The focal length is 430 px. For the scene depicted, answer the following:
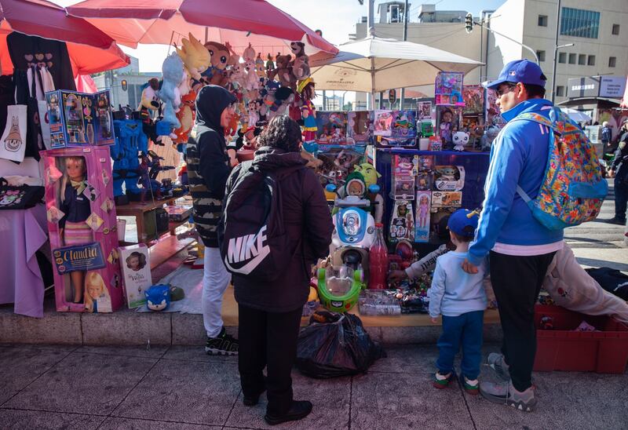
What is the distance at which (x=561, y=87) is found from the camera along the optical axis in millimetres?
39469

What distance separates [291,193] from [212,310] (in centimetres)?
150

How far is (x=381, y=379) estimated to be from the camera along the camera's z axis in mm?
3139

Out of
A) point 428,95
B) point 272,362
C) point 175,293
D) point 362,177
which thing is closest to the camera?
point 272,362

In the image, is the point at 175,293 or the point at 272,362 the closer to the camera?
the point at 272,362

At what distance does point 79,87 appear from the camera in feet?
20.1

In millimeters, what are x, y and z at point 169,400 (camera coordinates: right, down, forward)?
(-986, 1264, 2928)

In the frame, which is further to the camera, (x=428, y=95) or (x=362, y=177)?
(x=428, y=95)

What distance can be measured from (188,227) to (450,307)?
5094 mm

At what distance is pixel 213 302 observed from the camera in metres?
3.36

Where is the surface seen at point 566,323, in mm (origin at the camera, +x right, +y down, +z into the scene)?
(2023, 872, 3447)

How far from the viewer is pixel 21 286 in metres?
3.69

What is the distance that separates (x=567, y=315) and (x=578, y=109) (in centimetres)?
2908

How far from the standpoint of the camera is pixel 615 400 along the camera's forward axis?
2848mm

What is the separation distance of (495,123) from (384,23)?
4286 centimetres

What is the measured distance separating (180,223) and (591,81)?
97.2ft

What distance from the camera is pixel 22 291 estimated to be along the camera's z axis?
12.1 ft

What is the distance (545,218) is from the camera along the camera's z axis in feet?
7.91

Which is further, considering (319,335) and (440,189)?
(440,189)

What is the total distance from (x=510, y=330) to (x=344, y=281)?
1.62m

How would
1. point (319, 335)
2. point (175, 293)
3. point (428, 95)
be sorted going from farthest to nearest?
1. point (428, 95)
2. point (175, 293)
3. point (319, 335)

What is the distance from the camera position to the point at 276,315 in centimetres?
247

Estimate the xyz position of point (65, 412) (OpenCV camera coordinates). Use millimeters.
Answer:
(-1625, 1291, 2812)
